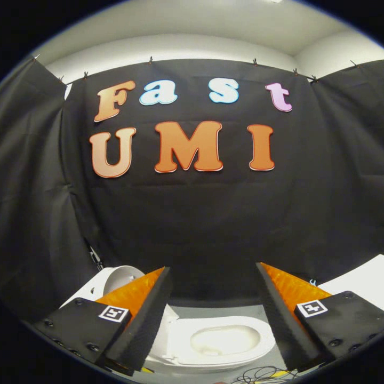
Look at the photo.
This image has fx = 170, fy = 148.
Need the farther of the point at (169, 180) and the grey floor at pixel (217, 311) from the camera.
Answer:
the grey floor at pixel (217, 311)
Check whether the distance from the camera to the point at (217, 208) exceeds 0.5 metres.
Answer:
yes
